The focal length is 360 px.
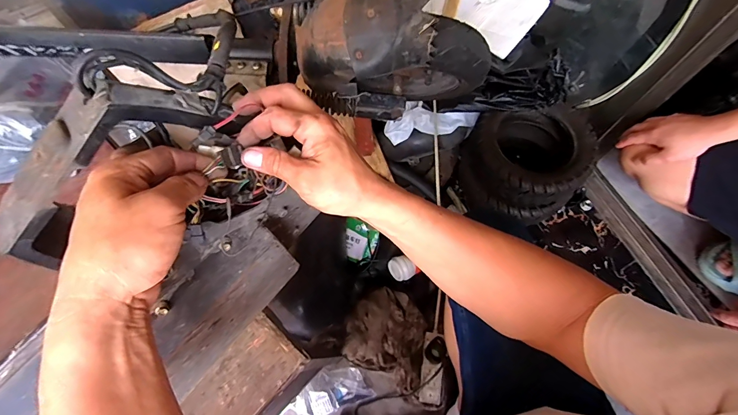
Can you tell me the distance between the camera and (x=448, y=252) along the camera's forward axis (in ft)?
1.17

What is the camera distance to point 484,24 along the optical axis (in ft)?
2.57

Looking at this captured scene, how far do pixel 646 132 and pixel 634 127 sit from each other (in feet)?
0.13

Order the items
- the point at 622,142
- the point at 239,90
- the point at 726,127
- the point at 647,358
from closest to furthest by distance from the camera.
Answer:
the point at 647,358, the point at 239,90, the point at 726,127, the point at 622,142

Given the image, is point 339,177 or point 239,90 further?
point 239,90

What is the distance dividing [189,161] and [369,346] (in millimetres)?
601

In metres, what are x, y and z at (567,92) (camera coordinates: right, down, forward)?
(0.438, -0.253, 0.796)

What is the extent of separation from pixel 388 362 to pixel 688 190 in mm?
685

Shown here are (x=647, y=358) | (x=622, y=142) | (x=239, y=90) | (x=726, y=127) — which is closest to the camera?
(x=647, y=358)

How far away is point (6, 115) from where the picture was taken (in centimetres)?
49.5

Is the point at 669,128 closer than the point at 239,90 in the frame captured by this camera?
No

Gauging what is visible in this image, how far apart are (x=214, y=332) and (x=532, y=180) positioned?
0.63 meters

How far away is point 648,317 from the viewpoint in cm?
31.1

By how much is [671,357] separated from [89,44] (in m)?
0.74

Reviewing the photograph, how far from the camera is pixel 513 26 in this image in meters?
0.75

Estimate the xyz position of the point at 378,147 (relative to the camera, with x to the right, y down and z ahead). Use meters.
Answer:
(0.024, -0.147, 0.883)

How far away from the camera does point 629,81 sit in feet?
2.29

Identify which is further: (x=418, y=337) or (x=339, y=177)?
(x=418, y=337)

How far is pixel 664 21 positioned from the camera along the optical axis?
79.5cm

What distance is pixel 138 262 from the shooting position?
0.740 feet

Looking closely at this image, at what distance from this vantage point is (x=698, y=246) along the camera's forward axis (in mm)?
839

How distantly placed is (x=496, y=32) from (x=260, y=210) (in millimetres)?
664

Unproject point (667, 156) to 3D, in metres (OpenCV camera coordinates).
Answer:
(0.551, -0.094, 0.668)
